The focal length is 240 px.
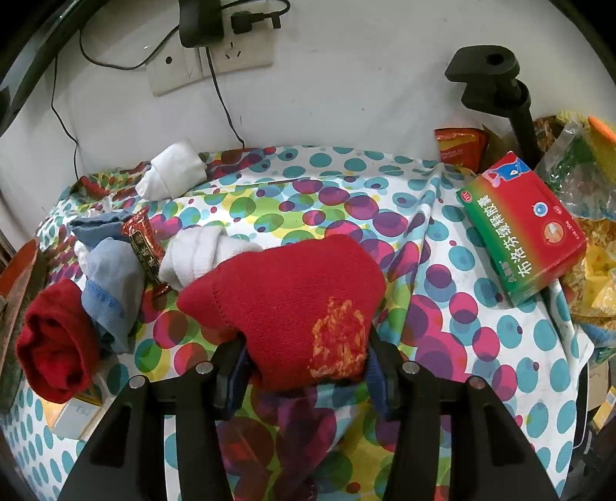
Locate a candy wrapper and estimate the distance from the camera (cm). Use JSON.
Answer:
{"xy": [144, 242], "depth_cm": 13.7}

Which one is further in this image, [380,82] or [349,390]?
[380,82]

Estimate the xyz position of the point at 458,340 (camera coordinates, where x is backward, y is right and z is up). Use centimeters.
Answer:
(-11.4, 8.9, -4.6)

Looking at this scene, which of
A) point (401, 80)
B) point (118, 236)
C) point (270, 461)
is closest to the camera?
point (270, 461)

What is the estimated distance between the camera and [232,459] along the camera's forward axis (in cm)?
8.4

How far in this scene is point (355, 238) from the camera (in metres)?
0.171

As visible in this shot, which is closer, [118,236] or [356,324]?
[356,324]

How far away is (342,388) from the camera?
9.9 centimetres

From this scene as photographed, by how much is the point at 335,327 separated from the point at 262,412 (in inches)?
2.42

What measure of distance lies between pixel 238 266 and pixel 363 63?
0.239 meters

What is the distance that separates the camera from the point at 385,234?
171 millimetres

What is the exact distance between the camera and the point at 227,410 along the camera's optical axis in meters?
0.061

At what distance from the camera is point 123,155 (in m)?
0.284

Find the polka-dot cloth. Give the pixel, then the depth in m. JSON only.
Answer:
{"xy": [442, 347], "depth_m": 0.113}

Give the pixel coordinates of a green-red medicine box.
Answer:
(524, 227)

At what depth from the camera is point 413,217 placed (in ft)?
0.524

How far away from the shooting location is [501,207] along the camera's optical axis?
5.12 inches

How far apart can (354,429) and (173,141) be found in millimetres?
375

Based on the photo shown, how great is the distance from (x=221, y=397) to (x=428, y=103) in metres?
0.305

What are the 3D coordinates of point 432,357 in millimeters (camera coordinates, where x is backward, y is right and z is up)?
(-110, 69, -53)

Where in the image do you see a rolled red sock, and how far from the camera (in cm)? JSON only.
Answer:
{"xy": [292, 293], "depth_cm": 9.1}

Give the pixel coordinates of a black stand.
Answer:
(496, 77)
